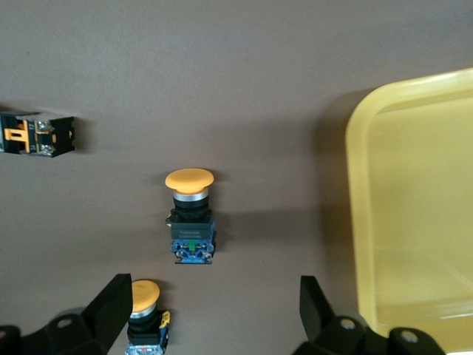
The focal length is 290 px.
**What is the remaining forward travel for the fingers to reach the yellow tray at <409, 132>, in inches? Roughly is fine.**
3 inches

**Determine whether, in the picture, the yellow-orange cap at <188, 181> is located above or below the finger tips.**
Above

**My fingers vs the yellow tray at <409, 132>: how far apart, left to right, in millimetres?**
155 millimetres to the right

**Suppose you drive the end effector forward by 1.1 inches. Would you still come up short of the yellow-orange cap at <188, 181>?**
Yes

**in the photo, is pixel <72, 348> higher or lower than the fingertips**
Lower

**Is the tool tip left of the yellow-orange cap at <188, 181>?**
No

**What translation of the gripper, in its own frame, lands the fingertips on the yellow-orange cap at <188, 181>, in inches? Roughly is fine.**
1 inch to the left / 2 inches up / 3 inches forward

